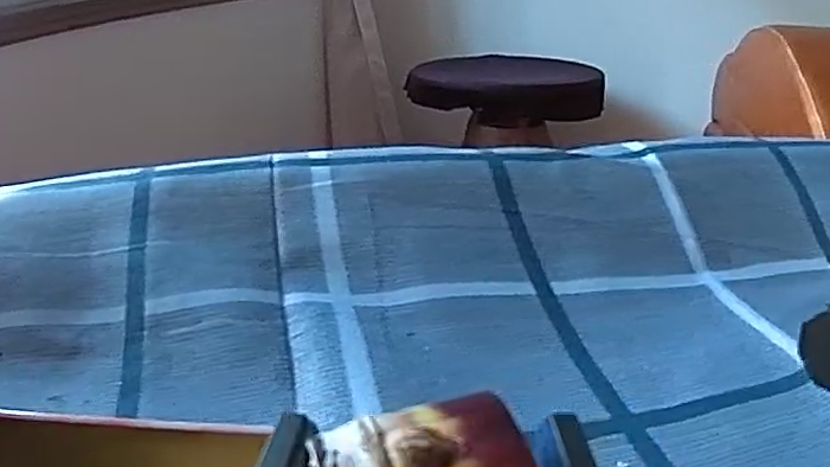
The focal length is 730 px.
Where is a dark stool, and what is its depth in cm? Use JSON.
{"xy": [507, 93], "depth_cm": 198.6}
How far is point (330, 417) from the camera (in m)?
0.277
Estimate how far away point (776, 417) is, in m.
0.274
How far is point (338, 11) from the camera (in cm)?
231.3
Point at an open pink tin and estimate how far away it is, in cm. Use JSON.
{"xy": [69, 460], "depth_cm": 21.3}
